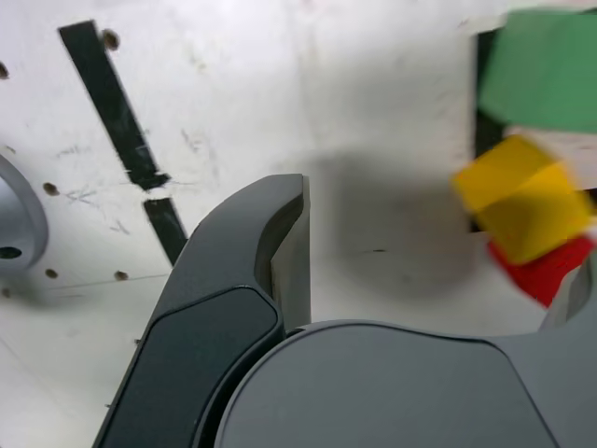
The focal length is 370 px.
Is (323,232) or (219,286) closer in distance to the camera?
(219,286)

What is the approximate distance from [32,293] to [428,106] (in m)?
0.281

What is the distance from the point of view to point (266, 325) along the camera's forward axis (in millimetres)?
68

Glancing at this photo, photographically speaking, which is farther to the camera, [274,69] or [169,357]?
[274,69]

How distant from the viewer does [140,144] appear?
0.629ft

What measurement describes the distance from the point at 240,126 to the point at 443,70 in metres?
0.099

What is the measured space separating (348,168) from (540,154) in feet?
0.281

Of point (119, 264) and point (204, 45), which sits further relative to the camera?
point (119, 264)

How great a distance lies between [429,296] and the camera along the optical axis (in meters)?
0.232

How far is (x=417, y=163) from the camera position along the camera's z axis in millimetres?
187

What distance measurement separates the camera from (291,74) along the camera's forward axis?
169mm

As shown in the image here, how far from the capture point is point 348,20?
0.512 feet

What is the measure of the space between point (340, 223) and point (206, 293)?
14.1 cm

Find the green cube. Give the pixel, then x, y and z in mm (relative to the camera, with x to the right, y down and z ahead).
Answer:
[546,70], at (87, -53, 125)

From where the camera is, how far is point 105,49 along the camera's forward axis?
6.65 inches

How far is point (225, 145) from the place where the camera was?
7.45 inches

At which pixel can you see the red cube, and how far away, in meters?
[546, 271], 0.169 meters

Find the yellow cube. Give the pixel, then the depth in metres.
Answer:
(527,207), 0.156 metres

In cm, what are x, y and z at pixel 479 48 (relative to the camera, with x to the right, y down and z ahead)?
(8.1, -7.7, 15.8)

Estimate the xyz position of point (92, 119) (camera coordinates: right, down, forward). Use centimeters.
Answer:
(-10.5, -5.4, 18.7)
